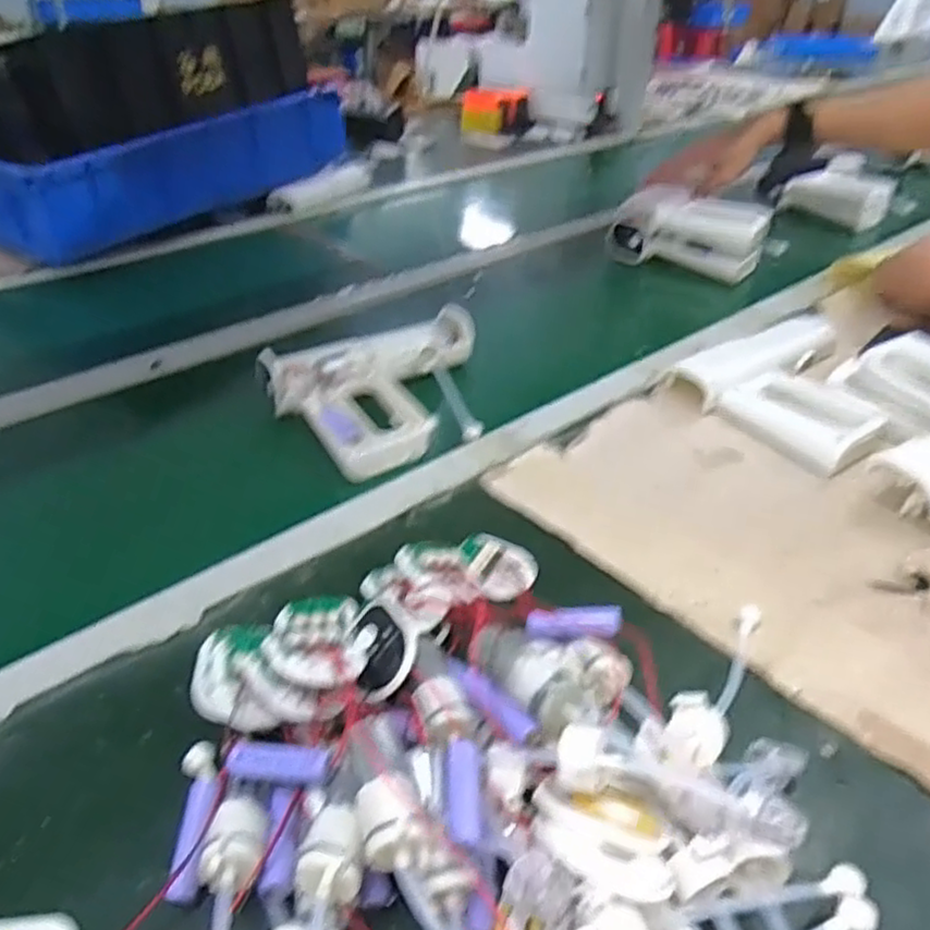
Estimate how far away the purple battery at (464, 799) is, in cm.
33.3
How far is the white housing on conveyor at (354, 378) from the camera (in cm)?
70.0
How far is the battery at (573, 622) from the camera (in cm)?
42.3
